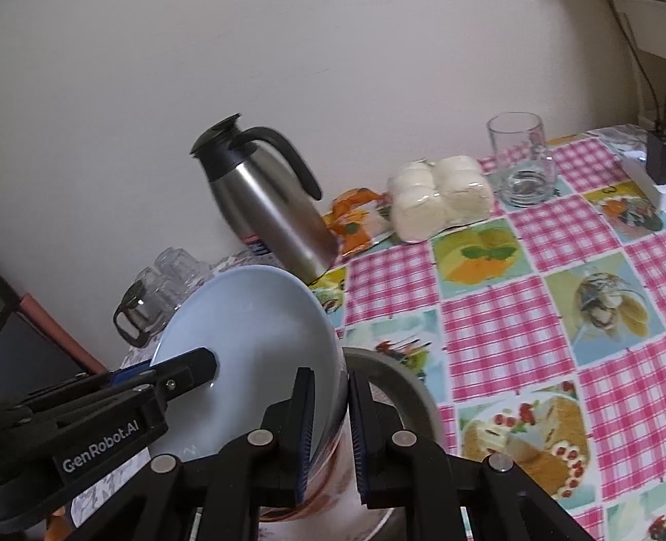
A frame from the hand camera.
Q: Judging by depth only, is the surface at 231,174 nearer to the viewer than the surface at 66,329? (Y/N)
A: Y.
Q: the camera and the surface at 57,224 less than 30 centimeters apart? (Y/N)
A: N.
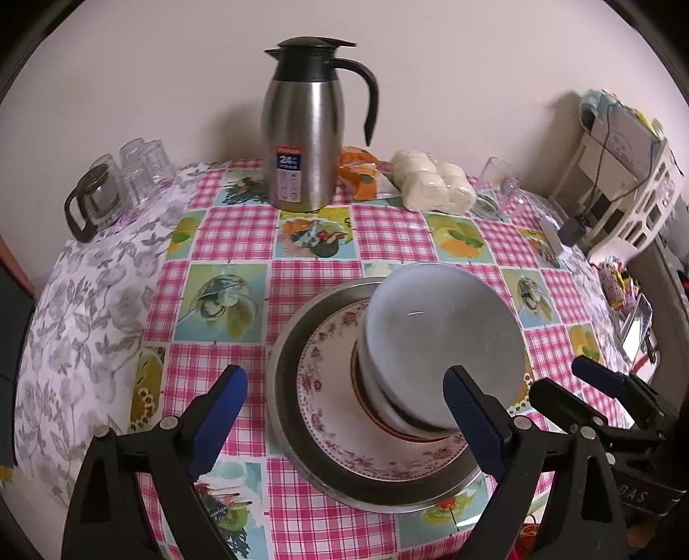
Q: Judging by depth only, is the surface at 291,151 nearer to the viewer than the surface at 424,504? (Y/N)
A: N.
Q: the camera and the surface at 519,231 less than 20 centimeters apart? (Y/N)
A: N.
